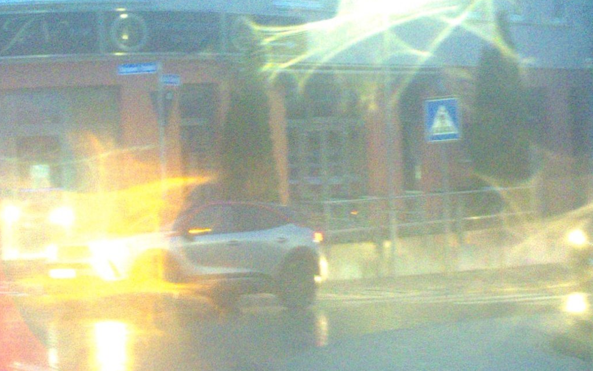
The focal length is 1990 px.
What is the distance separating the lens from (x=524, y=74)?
41.7m

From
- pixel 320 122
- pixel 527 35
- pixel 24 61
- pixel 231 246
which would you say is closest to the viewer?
pixel 231 246

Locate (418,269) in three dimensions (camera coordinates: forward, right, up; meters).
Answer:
(36.90, 2.27, -1.54)

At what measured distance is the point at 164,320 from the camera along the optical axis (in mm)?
25404

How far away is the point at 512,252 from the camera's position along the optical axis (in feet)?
130

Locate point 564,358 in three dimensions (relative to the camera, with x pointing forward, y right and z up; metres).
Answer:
(15.02, 2.02, -1.29)

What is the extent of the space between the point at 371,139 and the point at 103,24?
7563mm

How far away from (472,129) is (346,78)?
3.88 meters

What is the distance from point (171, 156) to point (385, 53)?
21.7 ft

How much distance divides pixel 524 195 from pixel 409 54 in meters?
3.91

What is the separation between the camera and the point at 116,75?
112 ft

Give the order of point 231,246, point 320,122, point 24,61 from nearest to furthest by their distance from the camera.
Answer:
1. point 231,246
2. point 24,61
3. point 320,122

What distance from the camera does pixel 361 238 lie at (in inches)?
1418

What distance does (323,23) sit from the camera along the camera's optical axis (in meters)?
37.8

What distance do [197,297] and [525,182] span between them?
530 inches

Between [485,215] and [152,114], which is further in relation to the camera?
[485,215]

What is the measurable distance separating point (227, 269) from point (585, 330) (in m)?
11.0

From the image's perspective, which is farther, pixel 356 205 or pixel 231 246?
pixel 356 205

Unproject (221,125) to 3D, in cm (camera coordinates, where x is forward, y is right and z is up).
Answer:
(3997, -151, 120)

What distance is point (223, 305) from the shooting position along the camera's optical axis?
29637 mm

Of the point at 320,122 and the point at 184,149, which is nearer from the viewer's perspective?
the point at 184,149

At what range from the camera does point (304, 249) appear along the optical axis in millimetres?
27156

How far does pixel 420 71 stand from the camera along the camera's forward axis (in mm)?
35865
